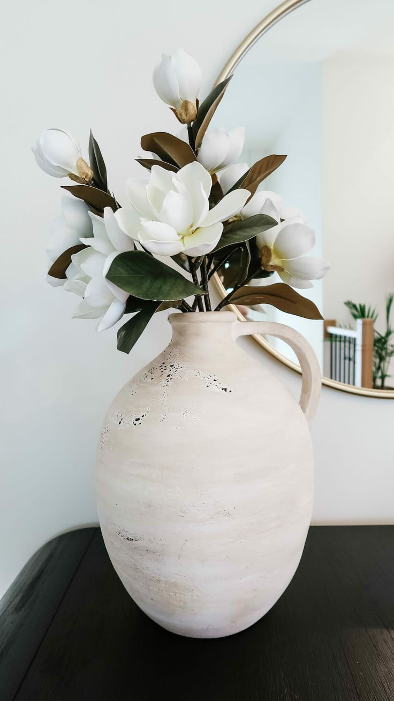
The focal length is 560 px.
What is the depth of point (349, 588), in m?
0.754
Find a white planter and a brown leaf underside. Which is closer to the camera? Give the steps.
White planter: pixel (209, 477), depth: about 55.9 cm
Brown leaf underside: pixel (277, 299), depth: about 69.0 cm
Depths: 55.9 < 69.0
Closer: white planter
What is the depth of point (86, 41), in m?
0.897
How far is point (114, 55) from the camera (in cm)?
89.8
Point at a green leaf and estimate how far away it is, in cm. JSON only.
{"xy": [149, 277], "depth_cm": 56.5}
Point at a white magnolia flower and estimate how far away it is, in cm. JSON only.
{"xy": [176, 212], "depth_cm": 54.0}
